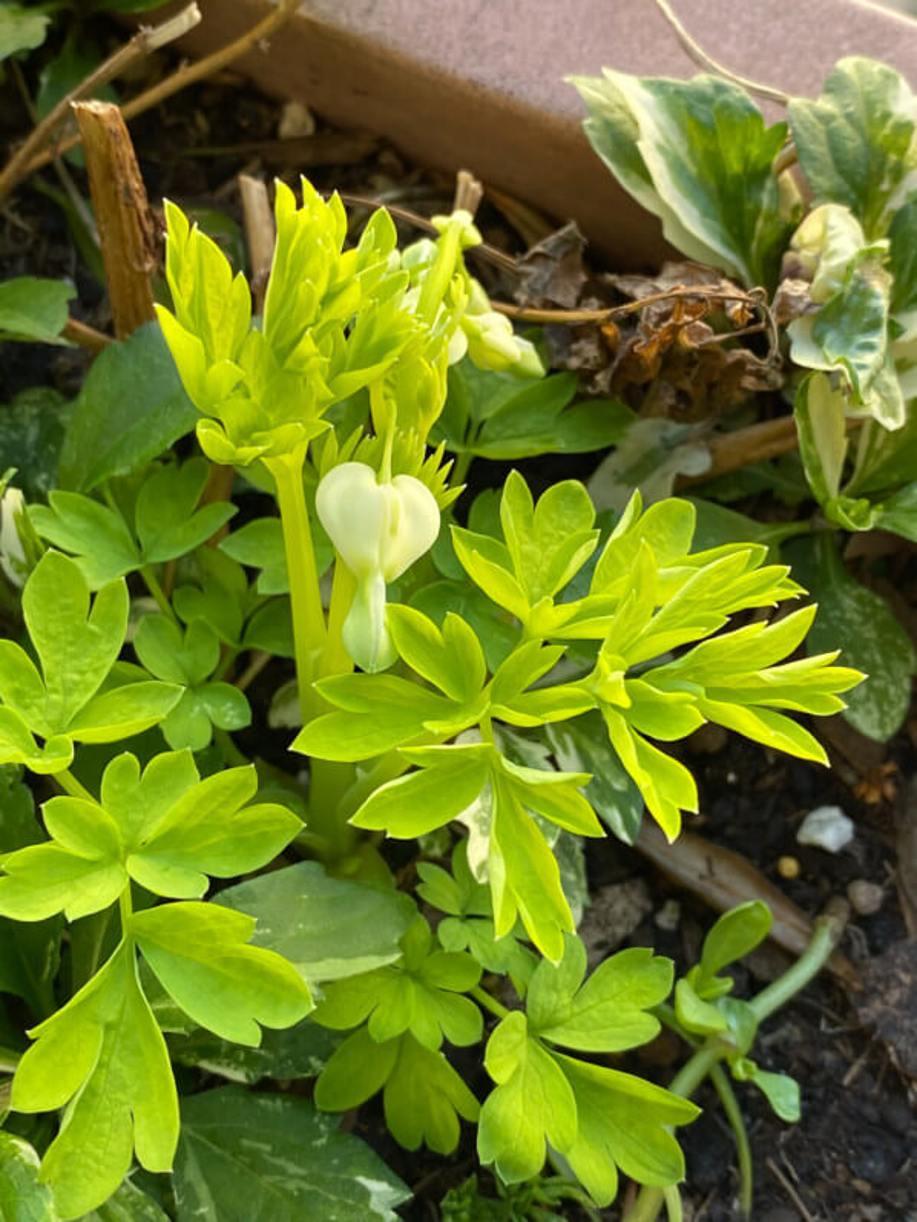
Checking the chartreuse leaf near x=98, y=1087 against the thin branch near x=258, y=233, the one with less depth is the chartreuse leaf.
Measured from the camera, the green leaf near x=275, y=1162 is two hundred ninety-five millimetres away.
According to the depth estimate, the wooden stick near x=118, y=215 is three hundred thirty-one millimetres from the camera.
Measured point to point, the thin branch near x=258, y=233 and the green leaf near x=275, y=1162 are one hundred seventy-eight millimetres apart.
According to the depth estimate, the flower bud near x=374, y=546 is two hundred fifty-eight millimetres from the camera.
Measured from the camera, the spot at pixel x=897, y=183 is three hundred fifty millimetres away.
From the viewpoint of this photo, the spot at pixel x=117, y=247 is three hundred thirty-five millimetres away.
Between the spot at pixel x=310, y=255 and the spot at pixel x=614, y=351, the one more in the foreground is the spot at pixel x=310, y=255.
